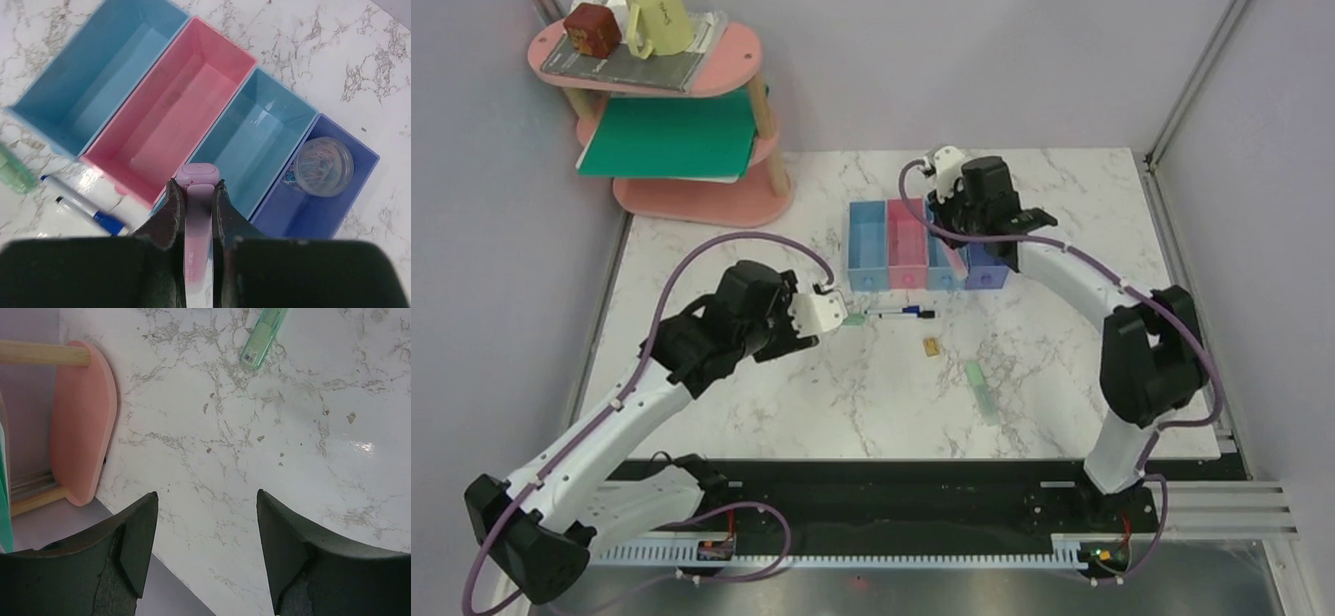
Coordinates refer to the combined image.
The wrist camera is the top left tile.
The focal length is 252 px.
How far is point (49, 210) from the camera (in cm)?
27.4
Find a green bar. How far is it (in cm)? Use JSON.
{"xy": [13, 168], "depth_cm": 26.6}
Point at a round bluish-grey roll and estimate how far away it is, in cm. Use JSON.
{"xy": [323, 164], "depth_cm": 25.3}
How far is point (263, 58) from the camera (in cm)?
31.0
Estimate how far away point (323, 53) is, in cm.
31.8
